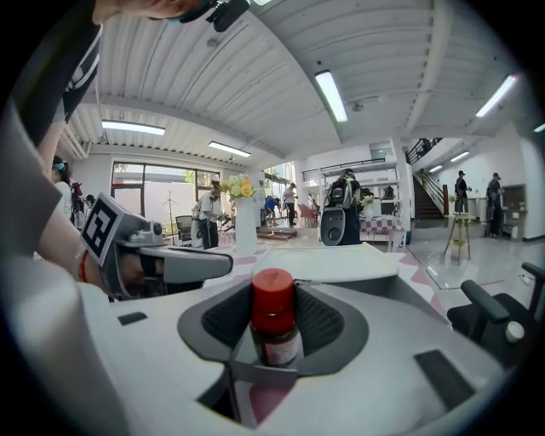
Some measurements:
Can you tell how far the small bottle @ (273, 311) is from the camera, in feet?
In camera coordinates, the small bottle @ (273, 311) has a depth of 0.3 feet.
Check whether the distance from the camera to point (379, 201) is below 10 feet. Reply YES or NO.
YES
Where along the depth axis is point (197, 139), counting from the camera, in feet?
The camera sees point (197, 139) at a depth of 9.3 feet.
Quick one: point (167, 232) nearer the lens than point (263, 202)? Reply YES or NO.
YES
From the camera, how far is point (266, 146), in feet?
Point (266, 146) sits 11.8 feet from the camera.
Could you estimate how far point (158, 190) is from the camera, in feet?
In camera coordinates, point (158, 190) has a depth of 10.7 feet.
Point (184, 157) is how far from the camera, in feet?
Point (184, 157) is at a depth of 11.3 feet.
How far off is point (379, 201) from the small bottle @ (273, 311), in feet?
The Euclidean distance from the small bottle @ (273, 311) to point (379, 201) measures 7.0 feet.
